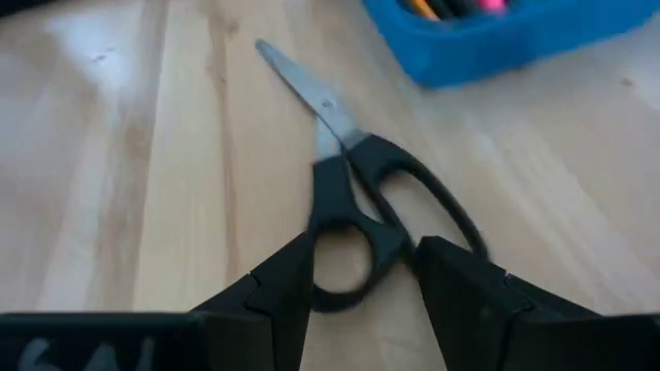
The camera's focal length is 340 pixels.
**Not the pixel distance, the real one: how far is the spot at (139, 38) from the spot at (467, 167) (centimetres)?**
26.2

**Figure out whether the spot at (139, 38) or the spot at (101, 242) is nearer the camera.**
spot at (101, 242)

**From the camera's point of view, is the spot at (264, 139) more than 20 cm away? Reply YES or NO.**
NO

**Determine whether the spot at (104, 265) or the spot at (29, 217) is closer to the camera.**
spot at (104, 265)

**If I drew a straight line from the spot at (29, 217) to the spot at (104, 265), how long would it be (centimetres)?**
6.6

